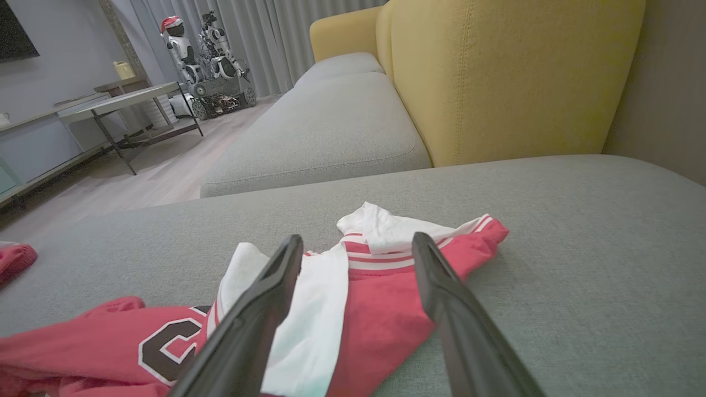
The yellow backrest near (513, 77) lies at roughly 0.425 meters from the camera.
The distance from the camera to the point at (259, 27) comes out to 3.114 meters.
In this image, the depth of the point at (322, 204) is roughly 0.372 meters.
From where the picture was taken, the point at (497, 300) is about 0.211 meters away.
